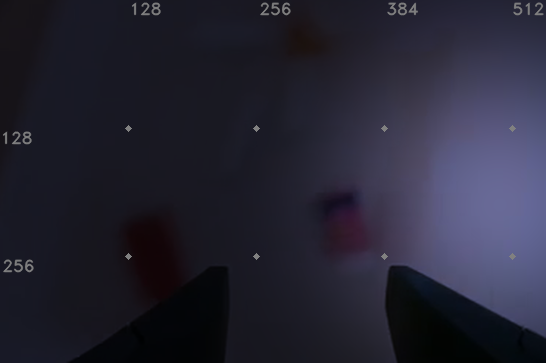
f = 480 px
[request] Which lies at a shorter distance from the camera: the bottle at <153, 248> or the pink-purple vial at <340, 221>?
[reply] bottle
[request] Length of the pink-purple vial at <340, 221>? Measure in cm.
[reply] 8.4
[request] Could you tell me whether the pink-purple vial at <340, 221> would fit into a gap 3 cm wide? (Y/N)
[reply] N
